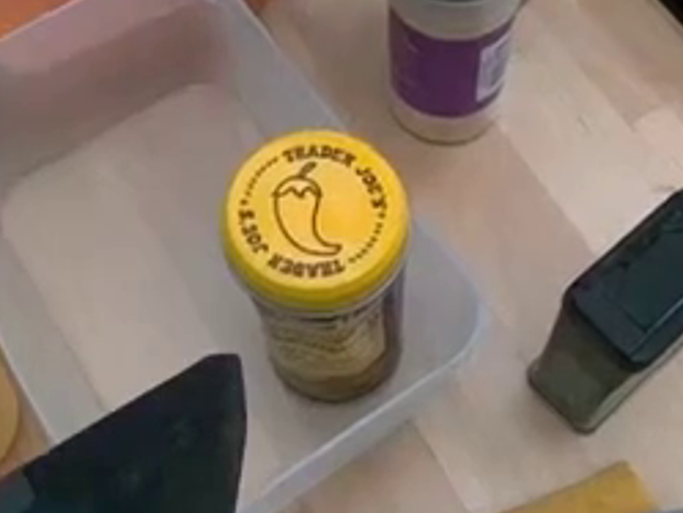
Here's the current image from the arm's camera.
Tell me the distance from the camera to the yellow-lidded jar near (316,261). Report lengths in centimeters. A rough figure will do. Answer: approx. 23 cm
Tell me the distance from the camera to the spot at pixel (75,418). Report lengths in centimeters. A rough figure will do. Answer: approx. 33 cm
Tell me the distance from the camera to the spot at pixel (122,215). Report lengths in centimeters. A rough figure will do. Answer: approx. 36 cm
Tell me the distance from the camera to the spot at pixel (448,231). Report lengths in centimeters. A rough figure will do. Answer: approx. 35 cm
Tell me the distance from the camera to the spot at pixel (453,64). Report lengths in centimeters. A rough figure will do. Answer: approx. 32 cm
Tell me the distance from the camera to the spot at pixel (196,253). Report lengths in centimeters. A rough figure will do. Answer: approx. 35 cm
